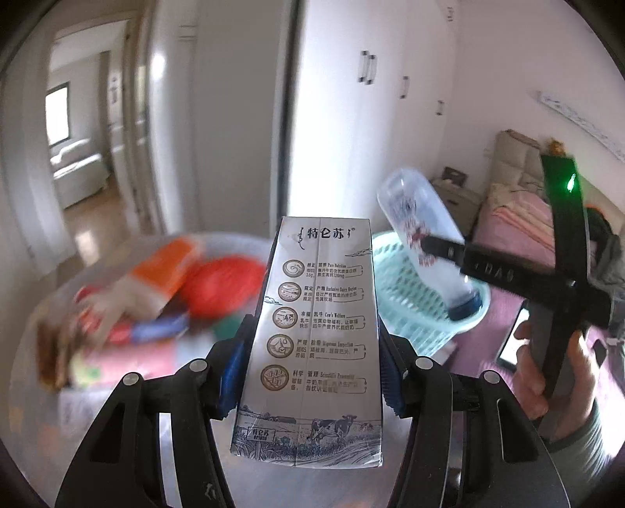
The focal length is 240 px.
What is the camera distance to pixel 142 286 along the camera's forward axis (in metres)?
0.197

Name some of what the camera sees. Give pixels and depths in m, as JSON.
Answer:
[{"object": "milk carton", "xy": [316, 335], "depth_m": 0.094}]

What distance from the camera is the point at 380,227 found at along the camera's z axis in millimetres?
1494

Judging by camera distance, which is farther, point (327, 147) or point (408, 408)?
point (327, 147)

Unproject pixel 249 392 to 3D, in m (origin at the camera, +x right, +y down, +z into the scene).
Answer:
(-0.024, 0.050, 0.077)

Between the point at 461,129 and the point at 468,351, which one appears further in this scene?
the point at 461,129

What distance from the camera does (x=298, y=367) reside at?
0.280 ft

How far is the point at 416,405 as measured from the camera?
6.1 cm

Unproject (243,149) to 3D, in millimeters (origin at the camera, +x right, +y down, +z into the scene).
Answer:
(-215, -341, 676)

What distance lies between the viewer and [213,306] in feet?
0.778

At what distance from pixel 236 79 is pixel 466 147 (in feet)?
7.050

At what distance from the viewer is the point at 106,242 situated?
1554 mm

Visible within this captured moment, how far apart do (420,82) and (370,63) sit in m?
0.653

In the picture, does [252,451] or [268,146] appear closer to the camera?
[252,451]

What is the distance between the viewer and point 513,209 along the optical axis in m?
1.148

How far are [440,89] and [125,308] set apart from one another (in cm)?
211.4

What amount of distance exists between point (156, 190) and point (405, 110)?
128.0cm

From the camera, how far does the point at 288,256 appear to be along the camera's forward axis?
12.1cm
